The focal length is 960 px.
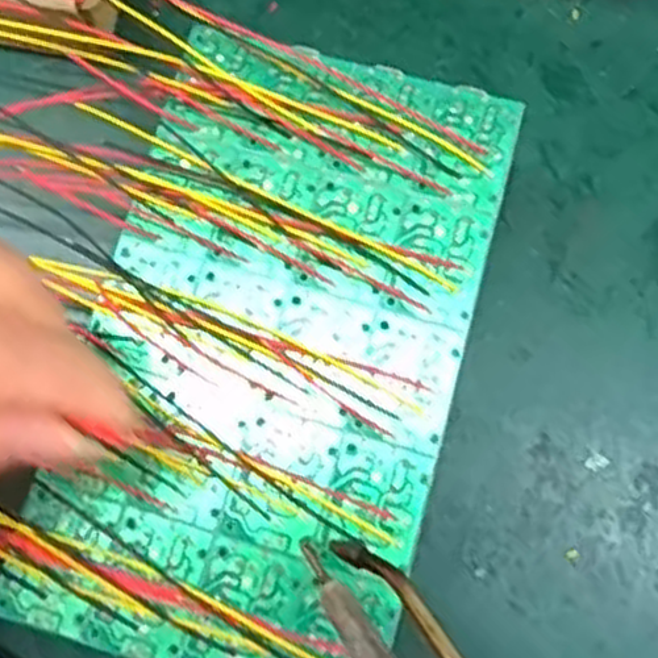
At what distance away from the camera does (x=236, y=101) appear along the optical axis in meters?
0.282

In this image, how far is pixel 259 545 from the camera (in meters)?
0.265

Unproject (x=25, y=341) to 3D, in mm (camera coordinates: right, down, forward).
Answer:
(-57, 2, 180)

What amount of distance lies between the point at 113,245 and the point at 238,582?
9.9 cm

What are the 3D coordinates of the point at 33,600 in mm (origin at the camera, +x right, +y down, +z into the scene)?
(-78, 70, 260)

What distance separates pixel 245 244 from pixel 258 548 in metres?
0.084

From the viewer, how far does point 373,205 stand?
279mm

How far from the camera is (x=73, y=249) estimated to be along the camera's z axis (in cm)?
27.3

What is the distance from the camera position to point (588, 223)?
0.351 m

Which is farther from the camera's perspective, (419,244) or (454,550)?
(454,550)

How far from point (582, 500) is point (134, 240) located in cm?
17.5

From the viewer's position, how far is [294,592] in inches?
10.35

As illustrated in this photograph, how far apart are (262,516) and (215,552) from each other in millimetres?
15

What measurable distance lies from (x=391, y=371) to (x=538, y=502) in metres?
0.095

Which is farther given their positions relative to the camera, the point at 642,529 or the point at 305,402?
the point at 642,529

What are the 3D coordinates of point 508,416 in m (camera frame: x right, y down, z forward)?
(0.061, 0.029, 0.341)

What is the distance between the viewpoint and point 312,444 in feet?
0.887

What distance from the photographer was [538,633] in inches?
13.01

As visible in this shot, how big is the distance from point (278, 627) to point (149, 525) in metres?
0.043

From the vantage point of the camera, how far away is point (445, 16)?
1.181ft
